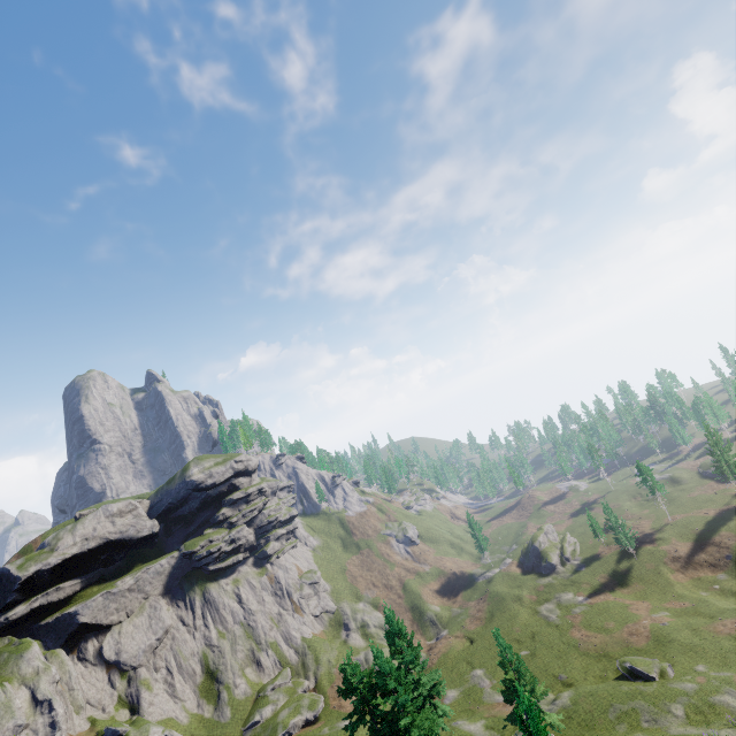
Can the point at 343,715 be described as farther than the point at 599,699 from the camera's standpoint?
Yes

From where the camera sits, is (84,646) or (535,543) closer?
(84,646)

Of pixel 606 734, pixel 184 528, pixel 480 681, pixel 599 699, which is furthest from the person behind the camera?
pixel 184 528

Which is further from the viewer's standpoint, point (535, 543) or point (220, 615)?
point (535, 543)

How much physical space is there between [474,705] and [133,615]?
54140 mm

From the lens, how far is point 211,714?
5469 cm

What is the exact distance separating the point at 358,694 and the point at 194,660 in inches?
1755

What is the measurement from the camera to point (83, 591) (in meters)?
61.5

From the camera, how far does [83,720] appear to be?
48.5 m

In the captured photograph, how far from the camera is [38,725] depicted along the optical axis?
43969mm

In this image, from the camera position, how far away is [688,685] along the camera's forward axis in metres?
36.1

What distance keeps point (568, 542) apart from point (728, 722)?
48.1 metres

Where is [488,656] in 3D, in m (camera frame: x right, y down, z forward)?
(18.12, 43.45, 55.50)

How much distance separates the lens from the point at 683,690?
35625 mm

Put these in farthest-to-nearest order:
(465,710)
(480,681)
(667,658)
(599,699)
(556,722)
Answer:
(480,681), (465,710), (667,658), (599,699), (556,722)

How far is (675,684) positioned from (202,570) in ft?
233

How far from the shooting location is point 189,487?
74.1 metres

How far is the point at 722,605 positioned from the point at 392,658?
47.8 meters

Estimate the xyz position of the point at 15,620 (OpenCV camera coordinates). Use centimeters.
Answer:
(-5277, 3779, 5509)

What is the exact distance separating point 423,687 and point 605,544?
5716cm

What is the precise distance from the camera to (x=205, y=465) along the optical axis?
256 feet

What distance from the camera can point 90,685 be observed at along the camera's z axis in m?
52.9

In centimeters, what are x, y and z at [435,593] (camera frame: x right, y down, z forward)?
(1434, 4817, 7844)
